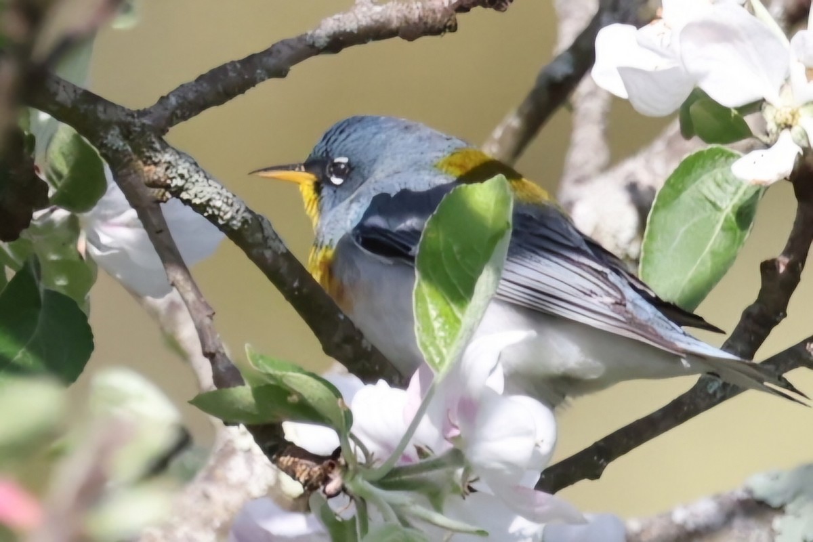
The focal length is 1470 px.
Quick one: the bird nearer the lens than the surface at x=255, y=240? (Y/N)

N.

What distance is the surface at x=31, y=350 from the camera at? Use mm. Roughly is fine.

About 171 mm.

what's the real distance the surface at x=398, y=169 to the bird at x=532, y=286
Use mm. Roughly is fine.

About 56 mm.

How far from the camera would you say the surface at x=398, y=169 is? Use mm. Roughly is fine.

About 292 mm.

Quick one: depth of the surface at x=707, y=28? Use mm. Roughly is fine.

About 175 mm.

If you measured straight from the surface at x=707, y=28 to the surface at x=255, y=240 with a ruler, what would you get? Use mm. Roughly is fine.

About 59 mm.

